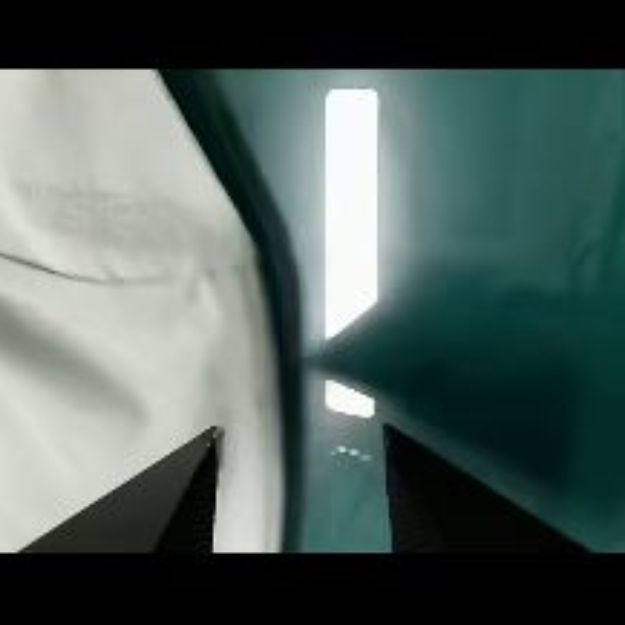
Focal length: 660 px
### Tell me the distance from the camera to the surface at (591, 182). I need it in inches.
It's 5.2 in away.

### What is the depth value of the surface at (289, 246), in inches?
6.3 in from the camera.

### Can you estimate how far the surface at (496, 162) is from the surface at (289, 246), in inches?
Straight line: 2.0 in.

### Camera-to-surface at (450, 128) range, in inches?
Approximately 5.4 in.

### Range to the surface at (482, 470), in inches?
The camera is 6.2 in from the surface at (482, 470).

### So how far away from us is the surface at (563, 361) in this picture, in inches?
Roughly 5.6 in from the viewpoint.

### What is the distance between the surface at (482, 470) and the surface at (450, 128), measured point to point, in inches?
~3.1 in

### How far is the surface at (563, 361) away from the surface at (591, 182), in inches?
~1.4 in

